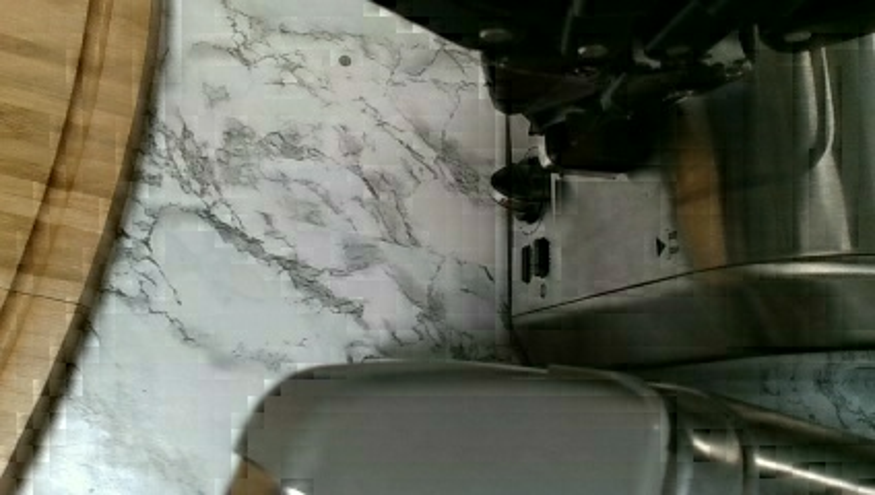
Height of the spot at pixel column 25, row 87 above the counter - 18 mm
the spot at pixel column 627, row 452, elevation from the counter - 211 mm
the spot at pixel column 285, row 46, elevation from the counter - 0 mm
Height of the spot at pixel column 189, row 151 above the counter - 0 mm
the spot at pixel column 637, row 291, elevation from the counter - 128 mm
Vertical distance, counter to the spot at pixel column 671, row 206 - 146 mm
